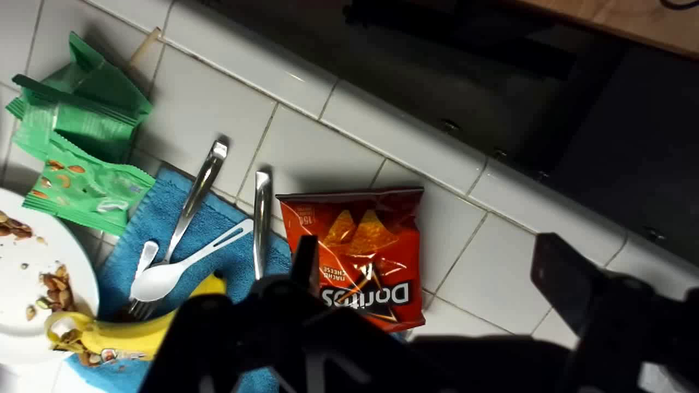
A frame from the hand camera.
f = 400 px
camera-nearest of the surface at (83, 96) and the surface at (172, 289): The surface at (83, 96)
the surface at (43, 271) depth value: 42.2 cm
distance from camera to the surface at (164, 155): 38.7 cm
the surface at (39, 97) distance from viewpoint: 31.6 cm
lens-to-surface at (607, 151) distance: 99.1 cm
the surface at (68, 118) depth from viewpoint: 32.5 cm
